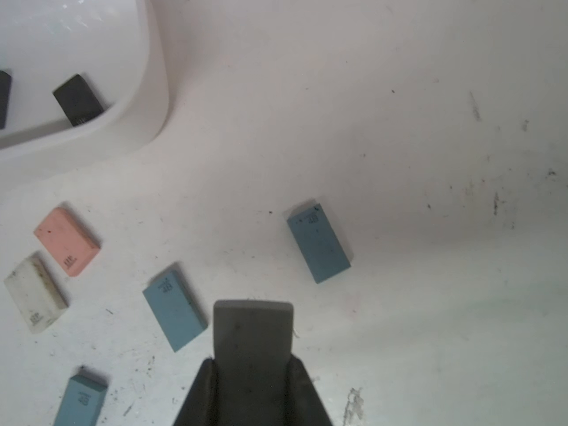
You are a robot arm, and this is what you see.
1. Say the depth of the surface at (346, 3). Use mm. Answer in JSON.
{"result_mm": 237}
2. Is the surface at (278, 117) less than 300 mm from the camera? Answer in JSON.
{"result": true}
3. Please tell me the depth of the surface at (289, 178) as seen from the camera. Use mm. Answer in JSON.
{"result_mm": 217}
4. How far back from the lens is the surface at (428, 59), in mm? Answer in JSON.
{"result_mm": 231}
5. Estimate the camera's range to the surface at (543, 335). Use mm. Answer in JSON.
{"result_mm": 205}
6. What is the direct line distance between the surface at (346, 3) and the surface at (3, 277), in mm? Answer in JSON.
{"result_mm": 330}
